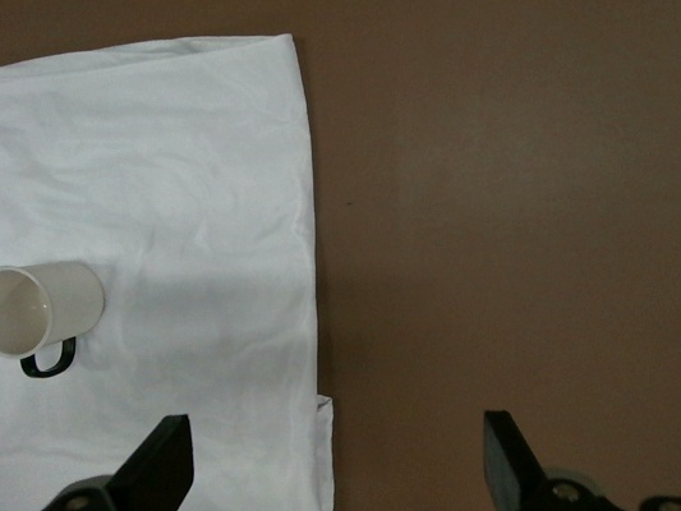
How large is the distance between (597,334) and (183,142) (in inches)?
20.14

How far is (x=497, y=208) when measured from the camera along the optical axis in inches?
21.08

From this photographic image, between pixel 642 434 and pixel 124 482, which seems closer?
pixel 124 482

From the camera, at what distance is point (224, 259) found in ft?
1.89

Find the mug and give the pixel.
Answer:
[36,309]

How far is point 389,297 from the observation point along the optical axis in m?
0.56

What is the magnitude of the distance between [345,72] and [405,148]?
0.11 meters

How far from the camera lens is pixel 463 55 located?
0.53 metres

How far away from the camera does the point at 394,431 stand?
1.885ft

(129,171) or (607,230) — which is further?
(129,171)

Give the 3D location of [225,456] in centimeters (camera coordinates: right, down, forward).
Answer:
(-13.2, 23.3, 58.6)

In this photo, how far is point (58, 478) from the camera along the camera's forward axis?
619 mm

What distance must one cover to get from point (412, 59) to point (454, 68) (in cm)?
4.7

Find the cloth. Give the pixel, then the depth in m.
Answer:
(178,187), 0.576 m

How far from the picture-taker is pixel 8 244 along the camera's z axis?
0.60m

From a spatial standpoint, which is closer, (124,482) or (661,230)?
(124,482)

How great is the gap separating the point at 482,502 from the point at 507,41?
20.53 inches

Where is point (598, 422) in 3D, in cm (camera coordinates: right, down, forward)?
(29.0, 18.8, 54.1)

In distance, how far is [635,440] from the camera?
537 millimetres
